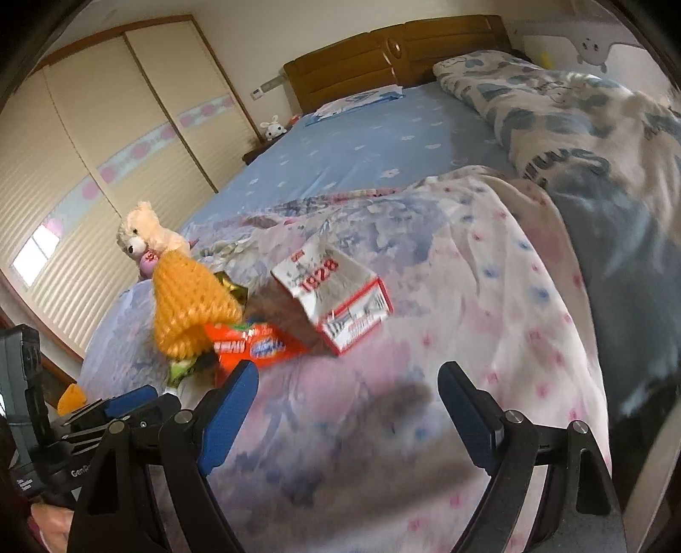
<question>Along the viewing direction, how far away is the point at (191, 357), in mm? Return JSON.</question>
<answer>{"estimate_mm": 172}</answer>
<question>Seen from the camera, which is farther off, the point at (360, 294) or the point at (235, 281)? Return JSON.</question>
<answer>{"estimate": "point at (235, 281)"}</answer>
<question>Please report the distance between the lens and the point at (422, 159). I need it in mm. Return JSON.</question>
<answer>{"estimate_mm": 513}</answer>
